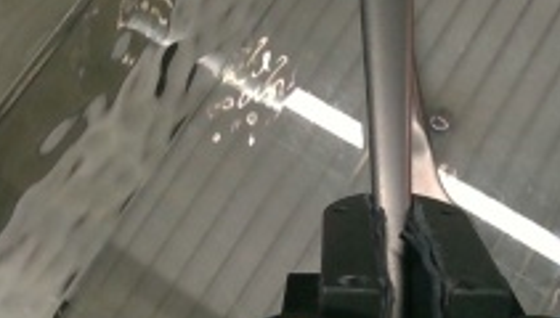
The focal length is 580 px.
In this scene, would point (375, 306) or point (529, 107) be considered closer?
point (375, 306)

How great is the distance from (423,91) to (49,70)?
0.115 m

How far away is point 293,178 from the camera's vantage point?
19.1 cm

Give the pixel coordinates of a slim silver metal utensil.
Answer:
[380,41]

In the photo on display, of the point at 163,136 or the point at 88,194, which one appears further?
the point at 163,136

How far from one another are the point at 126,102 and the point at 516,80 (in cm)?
12.5

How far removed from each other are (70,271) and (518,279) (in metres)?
0.140

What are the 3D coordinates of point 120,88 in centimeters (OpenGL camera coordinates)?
(-4.2, 1.9, -16.1)

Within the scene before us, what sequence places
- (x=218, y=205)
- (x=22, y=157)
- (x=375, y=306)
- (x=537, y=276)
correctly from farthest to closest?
1. (x=218, y=205)
2. (x=537, y=276)
3. (x=22, y=157)
4. (x=375, y=306)

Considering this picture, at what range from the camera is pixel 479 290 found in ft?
0.233

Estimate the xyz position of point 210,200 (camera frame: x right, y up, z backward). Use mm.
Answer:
(-22, -14, -194)

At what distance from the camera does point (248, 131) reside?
7.80 inches

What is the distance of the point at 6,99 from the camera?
0.428 ft

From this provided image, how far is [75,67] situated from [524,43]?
0.465 ft

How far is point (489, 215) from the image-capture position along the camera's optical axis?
179 mm

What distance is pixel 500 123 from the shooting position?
0.612 ft

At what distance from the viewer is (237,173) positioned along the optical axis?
19.5cm

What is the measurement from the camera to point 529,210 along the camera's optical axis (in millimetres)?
177
